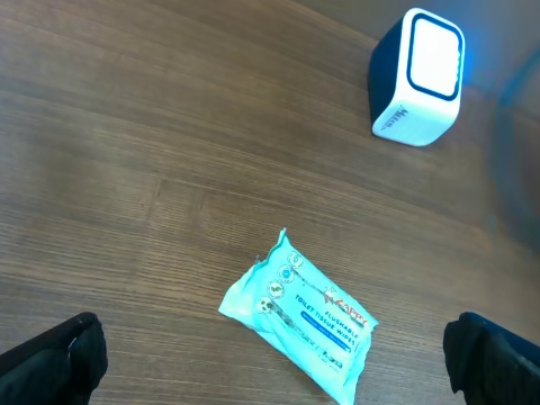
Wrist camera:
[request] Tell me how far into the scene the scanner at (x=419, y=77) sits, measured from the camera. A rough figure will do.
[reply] 38 centimetres
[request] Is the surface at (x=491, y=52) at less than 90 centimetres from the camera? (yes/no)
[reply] yes
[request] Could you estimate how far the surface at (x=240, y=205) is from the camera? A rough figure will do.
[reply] 33 centimetres
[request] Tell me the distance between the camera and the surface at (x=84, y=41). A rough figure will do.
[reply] 33 centimetres
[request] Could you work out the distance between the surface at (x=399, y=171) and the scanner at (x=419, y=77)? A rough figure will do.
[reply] 10 centimetres
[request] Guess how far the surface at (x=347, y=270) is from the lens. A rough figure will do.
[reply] 34 centimetres
